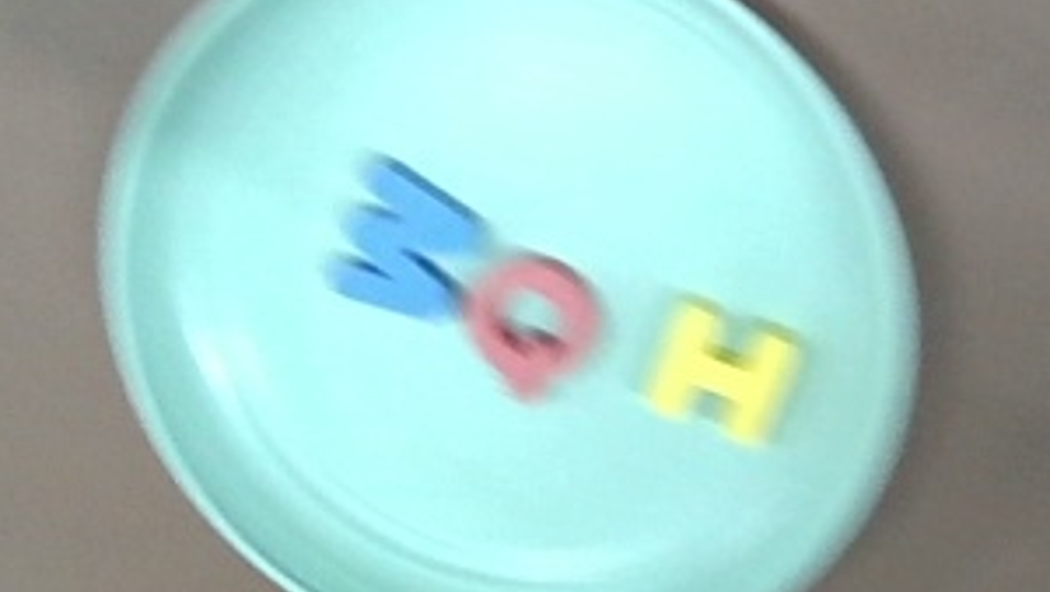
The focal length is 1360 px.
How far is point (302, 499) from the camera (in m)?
0.373
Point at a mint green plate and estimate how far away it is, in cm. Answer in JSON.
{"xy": [617, 124], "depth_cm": 33.4}
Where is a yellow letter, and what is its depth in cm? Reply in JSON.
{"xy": [694, 362], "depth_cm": 34.2}
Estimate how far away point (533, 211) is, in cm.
34.5
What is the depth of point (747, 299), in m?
0.342
